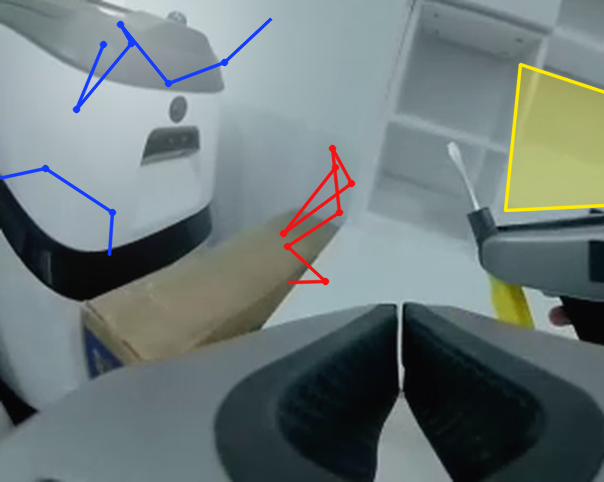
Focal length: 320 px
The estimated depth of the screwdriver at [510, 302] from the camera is 153 millimetres.
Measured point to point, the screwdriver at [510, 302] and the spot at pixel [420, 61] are 806 millimetres apart.
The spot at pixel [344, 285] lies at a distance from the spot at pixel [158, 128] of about 465 millimetres.
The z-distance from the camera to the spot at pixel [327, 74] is 873 millimetres.
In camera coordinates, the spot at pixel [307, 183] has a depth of 1016 millimetres.
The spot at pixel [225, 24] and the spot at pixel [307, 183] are 617 millimetres apart.
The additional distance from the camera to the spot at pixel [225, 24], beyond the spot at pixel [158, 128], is 327 millimetres.
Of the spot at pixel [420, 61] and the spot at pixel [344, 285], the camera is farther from the spot at pixel [420, 61].
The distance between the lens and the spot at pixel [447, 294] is 527 millimetres.
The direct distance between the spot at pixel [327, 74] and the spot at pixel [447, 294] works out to 716 millimetres.
